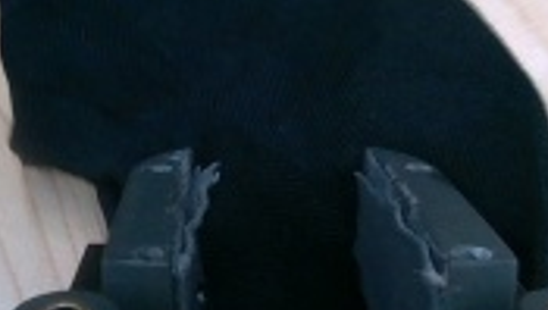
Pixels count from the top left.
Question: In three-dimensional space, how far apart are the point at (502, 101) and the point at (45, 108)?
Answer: about 0.080 meters

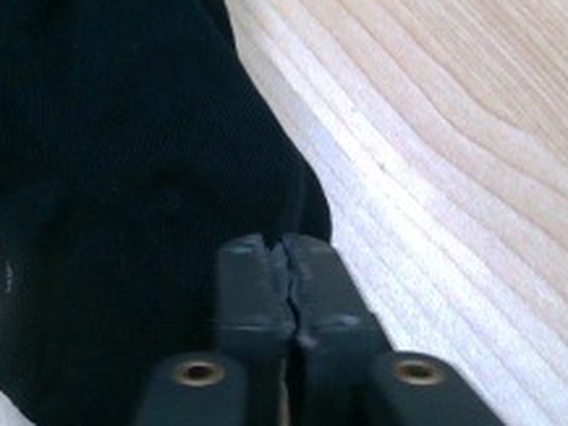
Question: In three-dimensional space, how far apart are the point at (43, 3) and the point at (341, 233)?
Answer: about 0.106 meters

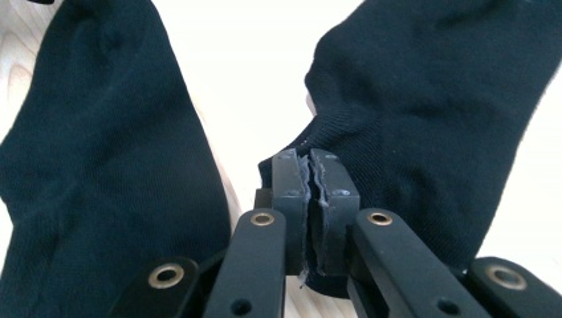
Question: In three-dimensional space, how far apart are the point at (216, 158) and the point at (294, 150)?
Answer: about 0.043 meters

